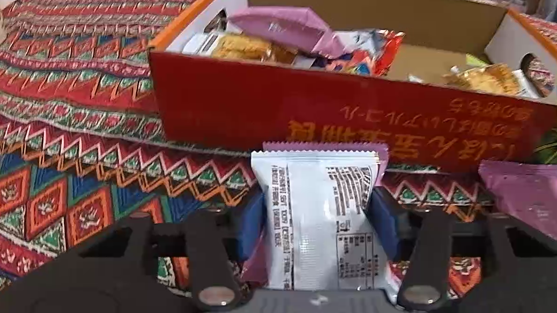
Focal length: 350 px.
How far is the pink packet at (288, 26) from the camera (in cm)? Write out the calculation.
True span ~ 2.7 cm
Edges: (283, 45), (295, 7)
Span in pixels = sqrt((295 - 283)**2 + (45 - 7)**2) = 40 px
Depth = focal length * true span / span in pixels = 350 * 2.7 / 40 = 23.6 cm
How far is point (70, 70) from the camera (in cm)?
29.1
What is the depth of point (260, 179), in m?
0.149
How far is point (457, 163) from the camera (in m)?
0.228
